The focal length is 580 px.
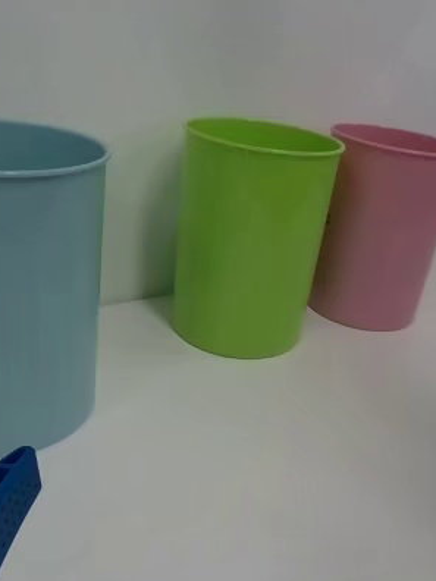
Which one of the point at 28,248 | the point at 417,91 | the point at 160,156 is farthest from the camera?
the point at 417,91

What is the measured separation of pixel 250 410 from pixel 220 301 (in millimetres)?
112

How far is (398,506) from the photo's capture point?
41.3 cm

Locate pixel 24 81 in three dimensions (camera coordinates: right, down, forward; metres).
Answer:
(-0.169, -0.183, 0.517)

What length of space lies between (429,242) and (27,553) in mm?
497

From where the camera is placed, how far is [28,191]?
361mm

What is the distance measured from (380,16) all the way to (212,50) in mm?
242

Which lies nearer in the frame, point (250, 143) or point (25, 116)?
point (25, 116)

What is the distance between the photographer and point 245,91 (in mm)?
640

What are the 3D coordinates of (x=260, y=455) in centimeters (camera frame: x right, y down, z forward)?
(3.4, 13.2, 45.7)

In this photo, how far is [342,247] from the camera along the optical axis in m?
0.646

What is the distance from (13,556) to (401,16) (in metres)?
0.713

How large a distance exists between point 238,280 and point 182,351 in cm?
9.9

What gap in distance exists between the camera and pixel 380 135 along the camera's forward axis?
0.716m

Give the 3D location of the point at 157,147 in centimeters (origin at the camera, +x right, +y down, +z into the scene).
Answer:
(-6.2, -15.0, 61.2)

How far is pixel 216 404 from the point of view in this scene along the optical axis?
0.516 m

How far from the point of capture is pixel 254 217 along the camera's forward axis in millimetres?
518

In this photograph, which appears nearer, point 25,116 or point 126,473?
point 126,473

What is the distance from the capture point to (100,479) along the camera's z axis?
1.391 feet

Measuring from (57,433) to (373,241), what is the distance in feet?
1.234

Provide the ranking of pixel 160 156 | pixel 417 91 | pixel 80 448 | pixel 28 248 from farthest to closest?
pixel 417 91 > pixel 160 156 > pixel 80 448 > pixel 28 248

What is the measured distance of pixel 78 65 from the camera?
53.5cm

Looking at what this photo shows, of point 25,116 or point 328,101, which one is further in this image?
point 328,101
